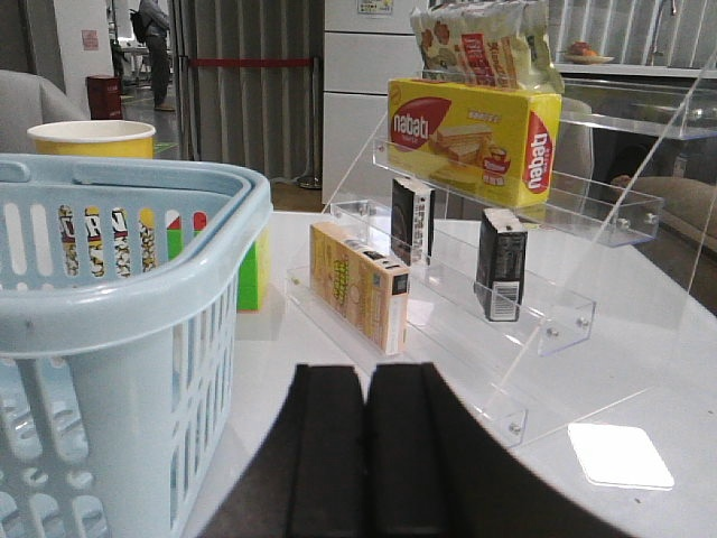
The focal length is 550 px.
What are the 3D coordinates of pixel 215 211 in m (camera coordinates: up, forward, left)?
(0.031, 0.384, 0.097)

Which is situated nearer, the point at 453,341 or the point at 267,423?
the point at 267,423

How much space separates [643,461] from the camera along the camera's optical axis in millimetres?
395

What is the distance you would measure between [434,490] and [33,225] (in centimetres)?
40.2

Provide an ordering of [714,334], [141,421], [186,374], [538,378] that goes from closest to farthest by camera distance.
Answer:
[141,421] < [186,374] < [538,378] < [714,334]

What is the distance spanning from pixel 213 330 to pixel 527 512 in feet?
0.862

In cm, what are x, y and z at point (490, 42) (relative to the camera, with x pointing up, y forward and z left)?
(18.8, 48.7, -11.8)

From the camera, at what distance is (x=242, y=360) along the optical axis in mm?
498

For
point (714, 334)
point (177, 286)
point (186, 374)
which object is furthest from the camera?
point (714, 334)

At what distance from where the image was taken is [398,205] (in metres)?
0.524

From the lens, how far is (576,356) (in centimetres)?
52.5

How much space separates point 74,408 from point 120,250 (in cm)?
19.4

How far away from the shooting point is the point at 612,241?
382 mm

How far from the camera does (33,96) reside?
61.99 inches

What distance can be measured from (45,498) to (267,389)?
22.0cm

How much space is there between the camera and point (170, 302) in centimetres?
20.7

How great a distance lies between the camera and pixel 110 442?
23.5 cm

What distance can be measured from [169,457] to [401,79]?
0.430m

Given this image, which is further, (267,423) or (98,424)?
(267,423)

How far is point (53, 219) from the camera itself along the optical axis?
39.6cm

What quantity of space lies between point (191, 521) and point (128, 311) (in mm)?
193

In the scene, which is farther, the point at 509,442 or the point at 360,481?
the point at 509,442

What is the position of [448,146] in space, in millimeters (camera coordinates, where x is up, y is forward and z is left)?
(101, 511, -87)
